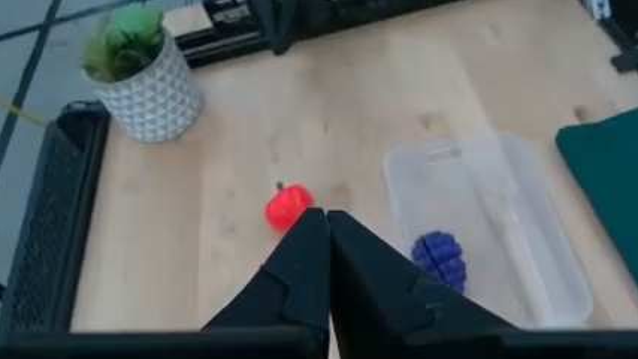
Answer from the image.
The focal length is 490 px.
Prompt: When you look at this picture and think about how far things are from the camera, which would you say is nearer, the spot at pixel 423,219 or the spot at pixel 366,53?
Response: The spot at pixel 423,219

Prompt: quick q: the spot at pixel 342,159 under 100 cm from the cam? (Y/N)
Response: Y

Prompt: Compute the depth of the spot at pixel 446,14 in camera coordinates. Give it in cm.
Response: 72.6 cm

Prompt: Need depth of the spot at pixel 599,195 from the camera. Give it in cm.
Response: 51.5 cm

